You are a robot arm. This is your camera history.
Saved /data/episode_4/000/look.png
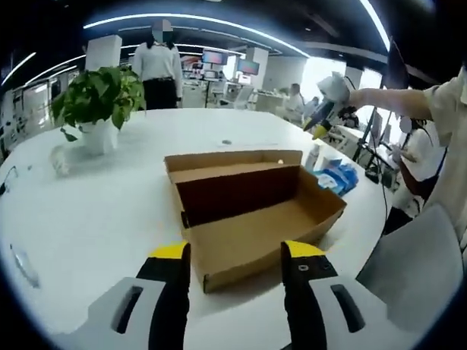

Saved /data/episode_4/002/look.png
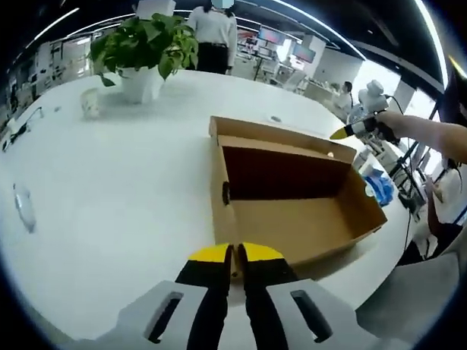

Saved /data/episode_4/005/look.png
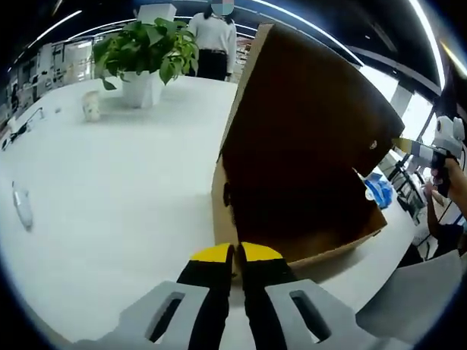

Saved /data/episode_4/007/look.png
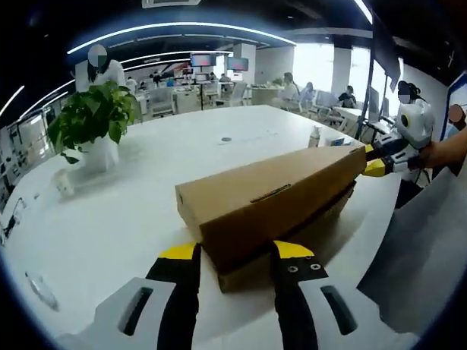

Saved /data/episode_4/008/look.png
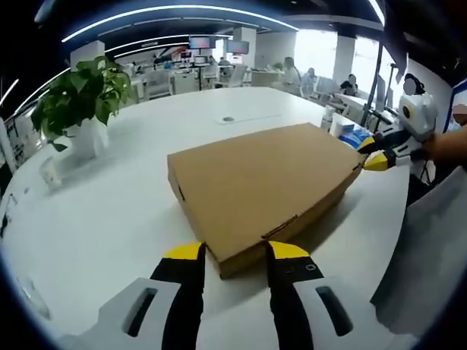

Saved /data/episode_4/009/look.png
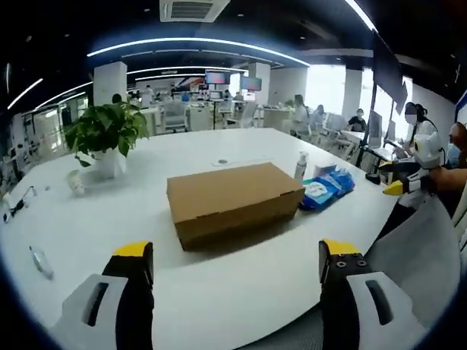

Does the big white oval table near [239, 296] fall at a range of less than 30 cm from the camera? yes
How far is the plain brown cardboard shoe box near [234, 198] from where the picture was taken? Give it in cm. about 31.5 cm
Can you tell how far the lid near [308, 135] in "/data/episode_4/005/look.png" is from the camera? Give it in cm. about 19.8 cm
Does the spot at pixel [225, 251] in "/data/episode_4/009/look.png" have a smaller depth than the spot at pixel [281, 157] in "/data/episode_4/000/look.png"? yes
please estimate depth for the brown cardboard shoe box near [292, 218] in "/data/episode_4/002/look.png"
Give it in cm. about 24.9 cm
